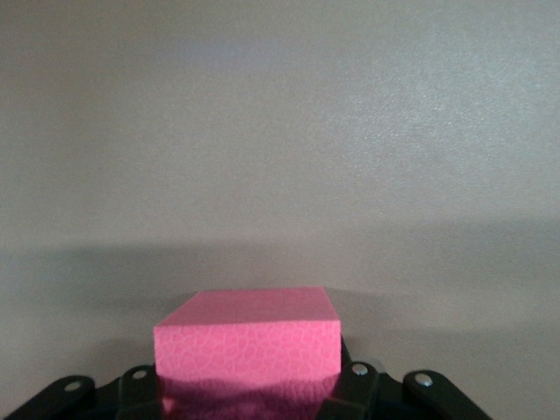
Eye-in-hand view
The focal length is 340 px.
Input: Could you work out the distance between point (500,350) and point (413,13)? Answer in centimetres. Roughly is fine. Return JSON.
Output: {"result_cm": 16}
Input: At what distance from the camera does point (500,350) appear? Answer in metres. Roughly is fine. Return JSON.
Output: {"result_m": 0.16}
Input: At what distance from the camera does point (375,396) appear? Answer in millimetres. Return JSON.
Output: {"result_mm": 101}
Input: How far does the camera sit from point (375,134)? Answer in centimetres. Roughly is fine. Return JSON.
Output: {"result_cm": 16}
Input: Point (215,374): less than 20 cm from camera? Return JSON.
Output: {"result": true}
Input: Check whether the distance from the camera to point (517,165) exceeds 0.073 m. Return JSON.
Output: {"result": true}
